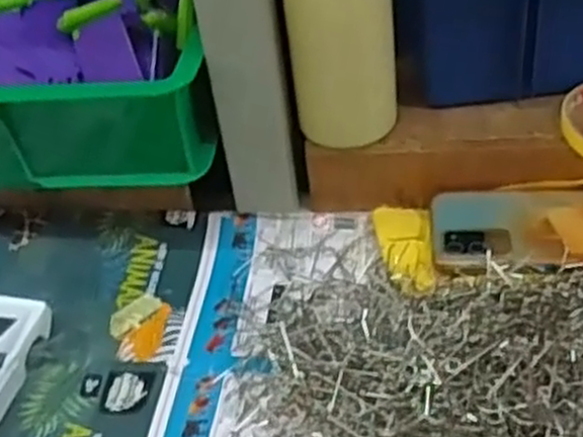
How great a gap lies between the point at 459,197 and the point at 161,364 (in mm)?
218

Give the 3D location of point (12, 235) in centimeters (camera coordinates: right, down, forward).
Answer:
(-19.9, 1.1, 58.0)

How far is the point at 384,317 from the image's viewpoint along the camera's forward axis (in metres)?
0.471

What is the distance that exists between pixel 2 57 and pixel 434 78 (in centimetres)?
27.8

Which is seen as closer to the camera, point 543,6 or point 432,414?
point 432,414

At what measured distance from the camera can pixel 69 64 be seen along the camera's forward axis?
495 millimetres

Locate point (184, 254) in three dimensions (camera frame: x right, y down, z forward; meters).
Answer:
(-0.073, 0.024, 0.553)

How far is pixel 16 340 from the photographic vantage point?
48.6 centimetres

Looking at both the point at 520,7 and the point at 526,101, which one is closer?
the point at 520,7

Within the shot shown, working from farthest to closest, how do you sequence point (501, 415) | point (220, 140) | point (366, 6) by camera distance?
point (220, 140) → point (366, 6) → point (501, 415)

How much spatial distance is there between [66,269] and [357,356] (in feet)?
0.732

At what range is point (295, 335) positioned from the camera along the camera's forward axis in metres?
0.480

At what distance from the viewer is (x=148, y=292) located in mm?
535

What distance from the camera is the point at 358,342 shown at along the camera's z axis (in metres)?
0.458

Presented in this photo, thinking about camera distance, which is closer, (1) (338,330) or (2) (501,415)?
(2) (501,415)

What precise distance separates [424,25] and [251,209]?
6.75 inches

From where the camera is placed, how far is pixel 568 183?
527 mm

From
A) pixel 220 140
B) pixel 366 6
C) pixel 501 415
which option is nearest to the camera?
pixel 501 415

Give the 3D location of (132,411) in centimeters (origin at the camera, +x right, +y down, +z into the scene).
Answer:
(-9.1, 11.0, 47.0)

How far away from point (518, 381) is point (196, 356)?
191 mm

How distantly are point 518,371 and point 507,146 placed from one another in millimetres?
169

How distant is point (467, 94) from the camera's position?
53.2 cm

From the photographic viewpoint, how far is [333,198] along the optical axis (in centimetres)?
55.7
